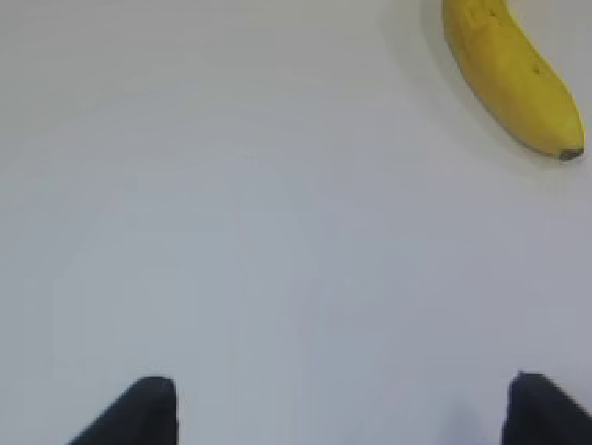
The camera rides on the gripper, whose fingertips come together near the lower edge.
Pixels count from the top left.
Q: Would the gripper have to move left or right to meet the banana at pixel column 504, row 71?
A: Right
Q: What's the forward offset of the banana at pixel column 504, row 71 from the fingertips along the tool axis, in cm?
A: 33 cm
